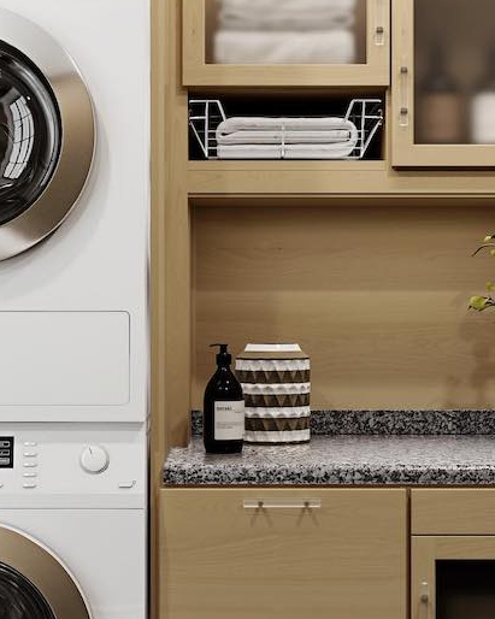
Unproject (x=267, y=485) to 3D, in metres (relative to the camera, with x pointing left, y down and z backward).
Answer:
(-0.04, 0.33, -2.24)

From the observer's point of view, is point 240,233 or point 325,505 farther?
point 240,233

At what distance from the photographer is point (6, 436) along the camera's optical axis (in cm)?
220

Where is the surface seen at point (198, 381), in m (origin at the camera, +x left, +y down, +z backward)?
(0.12, 0.17, -2.82)

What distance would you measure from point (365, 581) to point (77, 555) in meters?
0.54

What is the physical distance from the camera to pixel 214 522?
2239 mm

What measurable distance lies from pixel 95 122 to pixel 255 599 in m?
0.93

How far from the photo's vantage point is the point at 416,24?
2546mm

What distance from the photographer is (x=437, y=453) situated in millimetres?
2440

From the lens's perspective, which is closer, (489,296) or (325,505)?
(325,505)

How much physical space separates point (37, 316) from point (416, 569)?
0.85 m

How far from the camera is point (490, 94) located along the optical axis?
8.37 feet

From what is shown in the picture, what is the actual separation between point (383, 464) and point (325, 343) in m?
0.63

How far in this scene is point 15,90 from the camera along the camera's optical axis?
2180mm

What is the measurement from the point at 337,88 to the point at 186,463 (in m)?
0.86

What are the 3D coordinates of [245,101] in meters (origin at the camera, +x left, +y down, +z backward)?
(0.01, -0.48, -2.73)

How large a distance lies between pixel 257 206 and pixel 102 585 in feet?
3.36

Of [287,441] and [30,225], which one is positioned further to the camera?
[287,441]

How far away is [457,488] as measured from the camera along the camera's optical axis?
2245mm

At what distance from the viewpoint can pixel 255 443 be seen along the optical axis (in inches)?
101

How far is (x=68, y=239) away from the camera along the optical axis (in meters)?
2.19
